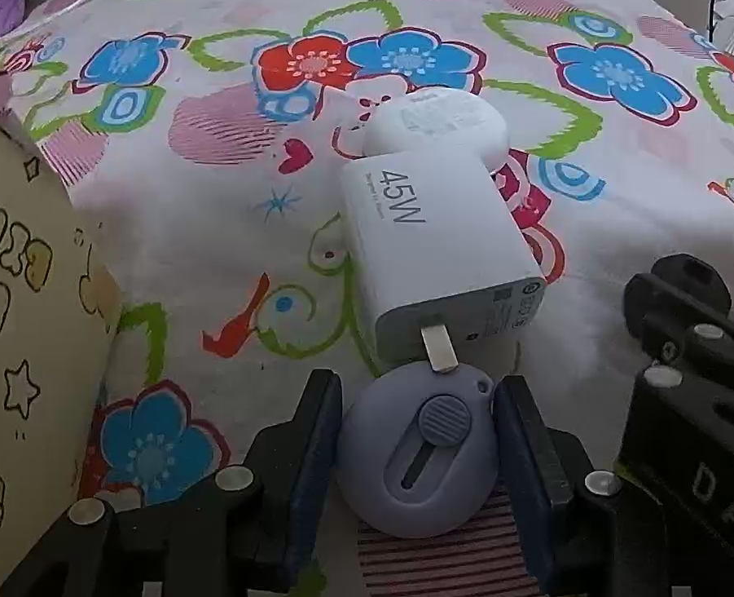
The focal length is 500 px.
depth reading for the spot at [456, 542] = 4.3 inches
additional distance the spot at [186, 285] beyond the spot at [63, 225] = 1.7 inches
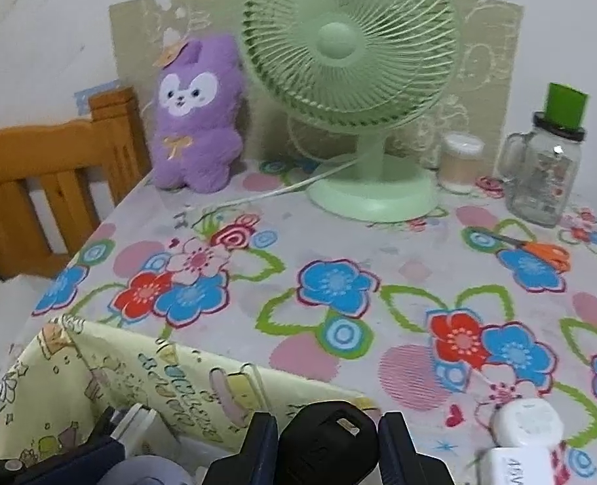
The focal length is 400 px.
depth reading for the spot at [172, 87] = 20.1 inches
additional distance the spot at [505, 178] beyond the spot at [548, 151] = 6.4 inches
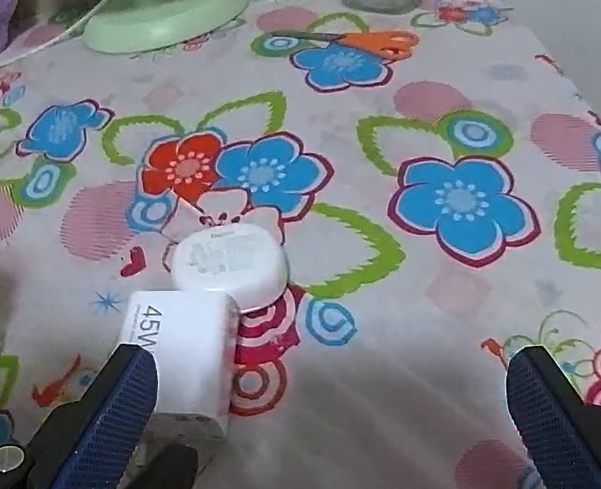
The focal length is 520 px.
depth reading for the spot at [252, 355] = 8.6 inches
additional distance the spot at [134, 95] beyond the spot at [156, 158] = 2.4 inches
